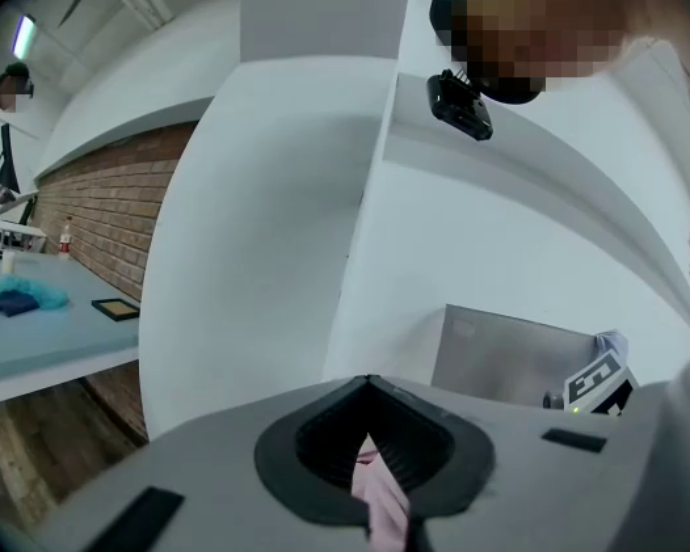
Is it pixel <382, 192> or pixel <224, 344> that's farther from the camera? pixel <382, 192>
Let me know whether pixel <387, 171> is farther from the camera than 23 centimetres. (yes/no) yes
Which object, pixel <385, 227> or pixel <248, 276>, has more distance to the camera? pixel <385, 227>
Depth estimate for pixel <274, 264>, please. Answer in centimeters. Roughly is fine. 28 centimetres
